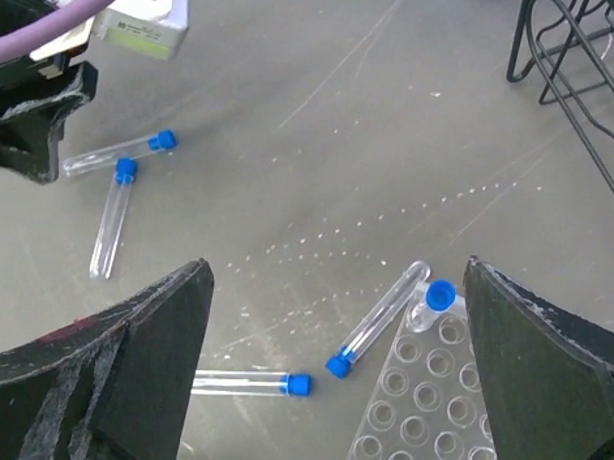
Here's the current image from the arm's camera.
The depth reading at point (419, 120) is thirty-five centimetres.
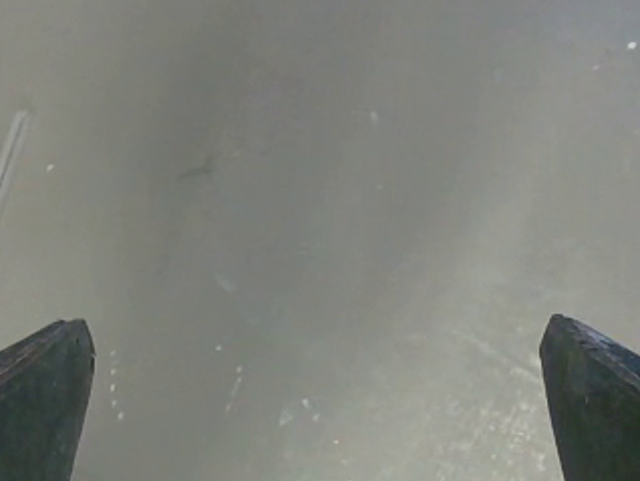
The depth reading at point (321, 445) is thirty-three centimetres.
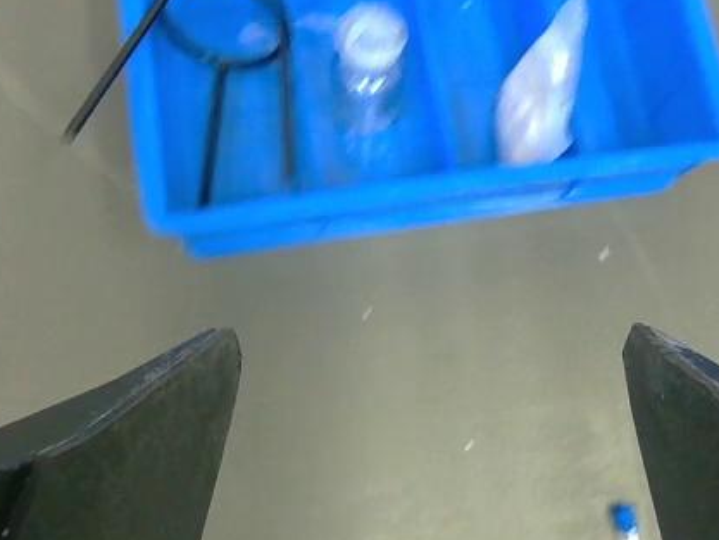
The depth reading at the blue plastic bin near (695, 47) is forty centimetres.
